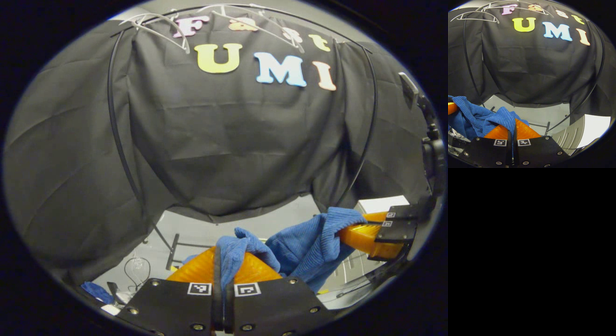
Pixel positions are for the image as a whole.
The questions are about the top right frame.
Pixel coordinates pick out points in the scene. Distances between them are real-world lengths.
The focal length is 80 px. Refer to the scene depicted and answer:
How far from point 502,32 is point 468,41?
0.46 meters

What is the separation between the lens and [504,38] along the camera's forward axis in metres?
0.68

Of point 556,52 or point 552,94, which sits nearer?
point 556,52

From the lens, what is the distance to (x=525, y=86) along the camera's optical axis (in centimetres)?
92.8

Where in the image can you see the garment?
(472, 114)

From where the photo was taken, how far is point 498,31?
24.89 inches

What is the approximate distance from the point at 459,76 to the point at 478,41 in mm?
604

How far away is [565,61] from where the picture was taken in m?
0.78

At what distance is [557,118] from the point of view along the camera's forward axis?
2.937 ft

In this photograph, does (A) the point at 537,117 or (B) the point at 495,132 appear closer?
(B) the point at 495,132

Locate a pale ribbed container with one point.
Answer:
(572,137)

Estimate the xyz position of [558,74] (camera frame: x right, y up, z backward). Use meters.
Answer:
(0.317, 0.123, -0.841)

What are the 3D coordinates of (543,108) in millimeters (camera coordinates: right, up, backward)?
(173, -390, -1014)

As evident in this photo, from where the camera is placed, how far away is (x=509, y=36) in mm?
673

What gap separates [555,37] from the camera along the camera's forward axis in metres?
0.66

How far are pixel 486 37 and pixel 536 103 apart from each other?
1.26 m

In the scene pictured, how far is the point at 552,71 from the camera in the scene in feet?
2.71

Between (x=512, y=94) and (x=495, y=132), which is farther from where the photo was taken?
(x=512, y=94)

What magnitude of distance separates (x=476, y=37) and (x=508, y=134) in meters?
1.18
